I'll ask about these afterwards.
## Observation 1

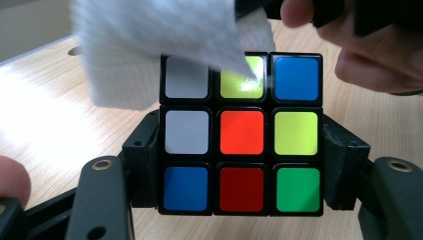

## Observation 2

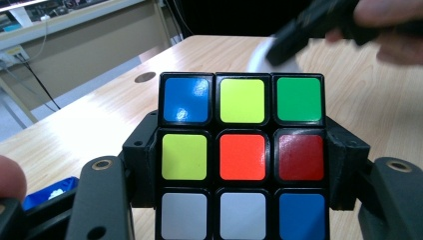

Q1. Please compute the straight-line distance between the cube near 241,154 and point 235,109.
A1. 1.7 cm

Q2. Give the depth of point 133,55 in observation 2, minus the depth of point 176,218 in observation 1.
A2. 153.7 cm

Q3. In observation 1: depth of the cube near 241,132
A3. 8.2 cm

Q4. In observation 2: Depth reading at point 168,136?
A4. 8.2 cm

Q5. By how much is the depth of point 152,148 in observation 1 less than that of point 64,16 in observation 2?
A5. 121.4 cm

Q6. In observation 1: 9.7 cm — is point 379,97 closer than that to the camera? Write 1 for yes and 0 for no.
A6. 0

